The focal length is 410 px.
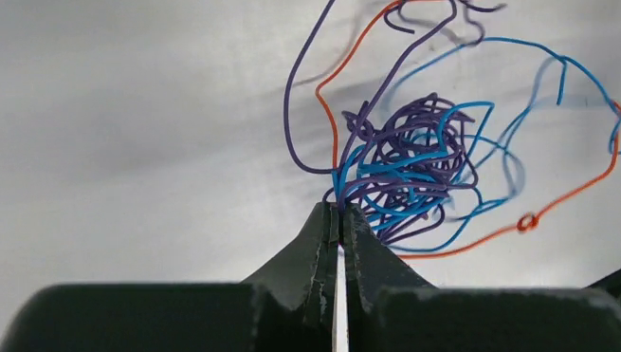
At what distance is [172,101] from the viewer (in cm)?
19.8

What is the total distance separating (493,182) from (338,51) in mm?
144

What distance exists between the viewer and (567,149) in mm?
287

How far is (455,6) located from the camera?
226mm

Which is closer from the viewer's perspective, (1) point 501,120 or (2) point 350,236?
(2) point 350,236

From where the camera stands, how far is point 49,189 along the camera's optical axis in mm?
194

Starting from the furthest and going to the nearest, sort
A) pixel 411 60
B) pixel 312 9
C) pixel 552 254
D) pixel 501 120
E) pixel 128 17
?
pixel 552 254 > pixel 501 120 > pixel 411 60 > pixel 312 9 > pixel 128 17

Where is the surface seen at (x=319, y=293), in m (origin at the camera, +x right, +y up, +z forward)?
(0.002, -0.020, 0.072)

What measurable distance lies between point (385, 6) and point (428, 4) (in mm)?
27

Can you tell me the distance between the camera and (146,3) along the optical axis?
0.598 ft

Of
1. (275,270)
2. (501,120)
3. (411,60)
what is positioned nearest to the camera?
(275,270)

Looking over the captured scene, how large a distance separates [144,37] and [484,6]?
7.32 inches

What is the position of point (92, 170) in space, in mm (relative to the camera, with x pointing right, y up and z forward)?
(-99, 3, 197)

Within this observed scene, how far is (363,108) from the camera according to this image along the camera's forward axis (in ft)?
0.73

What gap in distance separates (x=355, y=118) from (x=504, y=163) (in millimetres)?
121

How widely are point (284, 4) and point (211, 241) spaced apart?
127 millimetres

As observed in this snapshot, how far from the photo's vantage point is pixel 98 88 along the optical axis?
0.19 metres

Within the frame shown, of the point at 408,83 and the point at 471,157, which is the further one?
the point at 471,157

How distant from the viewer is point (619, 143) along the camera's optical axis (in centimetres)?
30.3

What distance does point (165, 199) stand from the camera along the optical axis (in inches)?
8.29

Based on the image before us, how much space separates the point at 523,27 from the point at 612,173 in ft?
0.52

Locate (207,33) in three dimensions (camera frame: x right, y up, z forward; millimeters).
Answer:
(-48, 66, 193)

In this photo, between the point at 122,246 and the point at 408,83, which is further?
the point at 408,83
